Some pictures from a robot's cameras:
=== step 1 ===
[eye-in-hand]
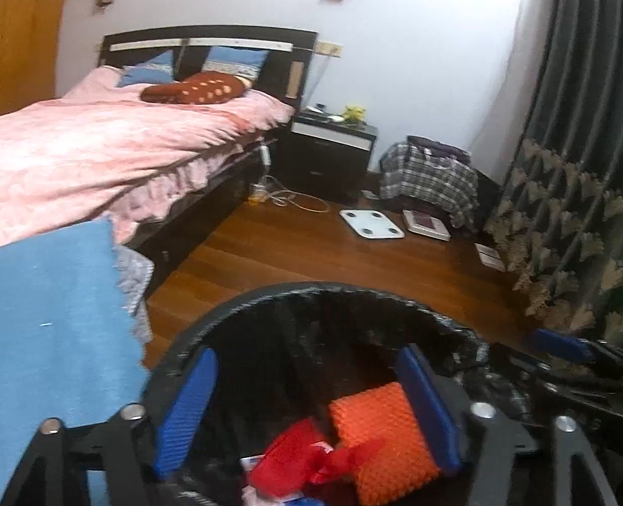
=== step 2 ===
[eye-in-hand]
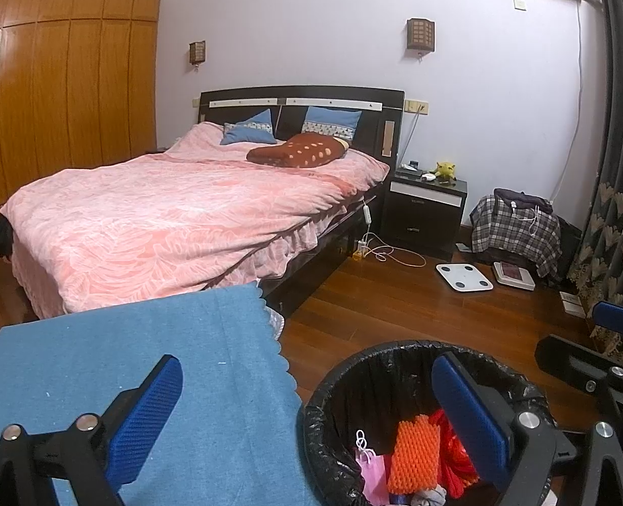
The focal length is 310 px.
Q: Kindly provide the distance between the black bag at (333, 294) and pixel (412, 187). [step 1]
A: Approximately 1.626 m.
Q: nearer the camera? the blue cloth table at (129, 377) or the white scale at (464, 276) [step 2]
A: The blue cloth table.
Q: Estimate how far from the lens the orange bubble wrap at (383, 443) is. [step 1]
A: Approximately 0.268 m.
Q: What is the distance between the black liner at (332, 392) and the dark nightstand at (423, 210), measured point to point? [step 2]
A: Approximately 1.624 m.
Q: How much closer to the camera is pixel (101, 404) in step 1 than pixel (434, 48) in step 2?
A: 1.483 m.
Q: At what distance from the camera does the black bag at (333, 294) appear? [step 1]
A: Approximately 0.337 m.
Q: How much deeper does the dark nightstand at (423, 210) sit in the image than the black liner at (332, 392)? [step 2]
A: Approximately 1.424 m.
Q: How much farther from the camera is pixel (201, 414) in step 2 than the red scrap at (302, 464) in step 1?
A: 0.079 m.
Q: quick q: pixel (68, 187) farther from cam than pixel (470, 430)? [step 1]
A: Yes.
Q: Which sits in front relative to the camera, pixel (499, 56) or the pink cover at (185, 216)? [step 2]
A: The pink cover at (185, 216).
